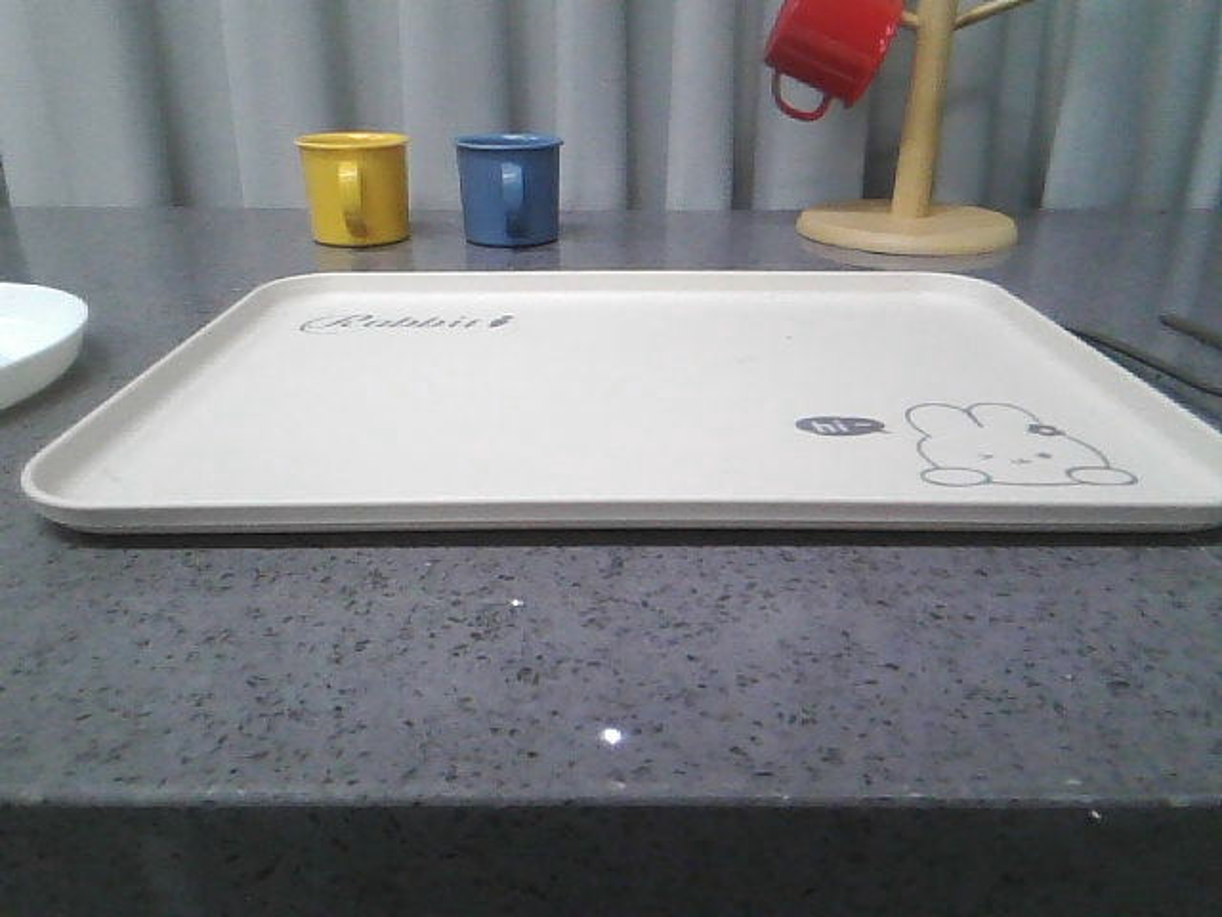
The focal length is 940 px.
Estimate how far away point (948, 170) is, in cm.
76.2
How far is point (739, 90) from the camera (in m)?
0.802
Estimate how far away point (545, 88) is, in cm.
80.0
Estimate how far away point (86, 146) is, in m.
0.755
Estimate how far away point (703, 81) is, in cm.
73.0
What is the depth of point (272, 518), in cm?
26.3
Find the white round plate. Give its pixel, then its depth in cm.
(41, 327), 45.0 cm
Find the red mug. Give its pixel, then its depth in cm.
(841, 46), 60.5 cm
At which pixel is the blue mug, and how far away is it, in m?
(510, 180), 0.605 m
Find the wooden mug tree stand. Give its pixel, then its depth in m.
(913, 224), 0.661 m
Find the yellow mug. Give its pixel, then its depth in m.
(356, 182), 0.606 m
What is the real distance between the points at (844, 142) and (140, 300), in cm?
60.3
